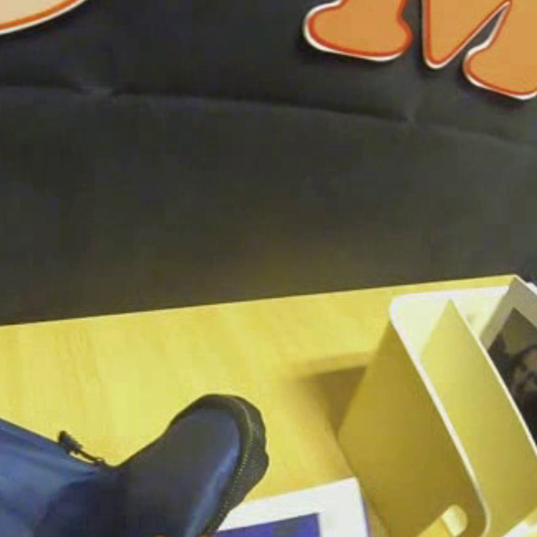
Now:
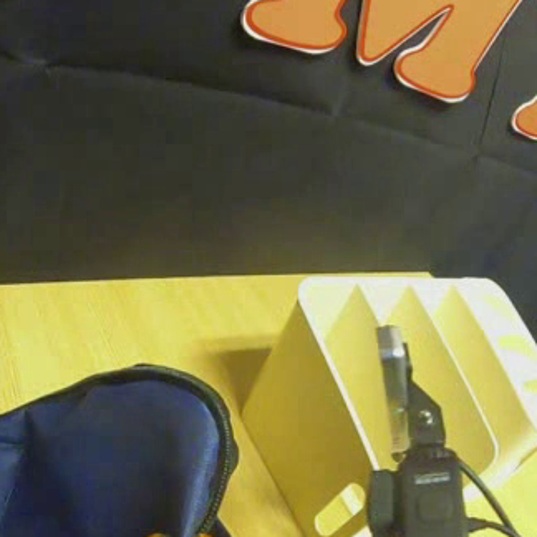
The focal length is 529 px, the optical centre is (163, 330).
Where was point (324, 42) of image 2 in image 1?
[390, 48]
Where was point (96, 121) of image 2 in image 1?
[171, 147]
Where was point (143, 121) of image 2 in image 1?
[218, 144]
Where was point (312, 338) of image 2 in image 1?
[406, 355]
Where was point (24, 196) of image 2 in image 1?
[104, 227]
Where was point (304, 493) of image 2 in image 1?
[402, 516]
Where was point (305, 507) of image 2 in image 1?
[404, 531]
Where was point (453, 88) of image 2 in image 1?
[524, 84]
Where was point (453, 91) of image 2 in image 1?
[524, 88]
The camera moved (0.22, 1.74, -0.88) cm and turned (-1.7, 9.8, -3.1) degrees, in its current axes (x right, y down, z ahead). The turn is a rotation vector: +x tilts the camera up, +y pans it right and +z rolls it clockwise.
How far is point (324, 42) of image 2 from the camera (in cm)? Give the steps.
Match in image 1: (390, 48)
Lens distortion: too large to triangulate
Depth by eye ~ 45.7 cm
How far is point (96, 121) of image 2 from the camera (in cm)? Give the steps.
Match in image 1: (171, 147)
Lens distortion: too large to triangulate
Depth by eye ~ 49.6 cm
